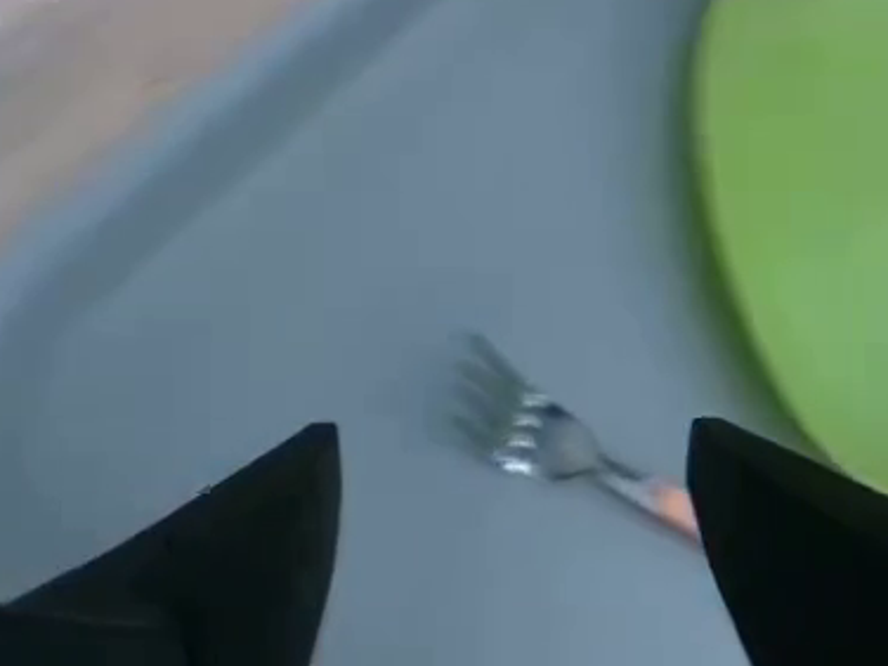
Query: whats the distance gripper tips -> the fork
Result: 120 mm
